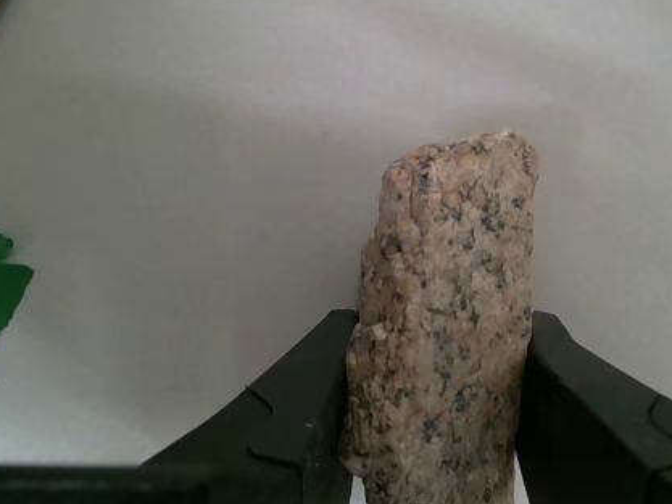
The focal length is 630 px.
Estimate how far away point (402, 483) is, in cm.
7.7
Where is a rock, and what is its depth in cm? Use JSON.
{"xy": [440, 335], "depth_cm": 7.9}
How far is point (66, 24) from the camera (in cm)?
12.8
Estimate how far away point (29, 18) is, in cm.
12.8
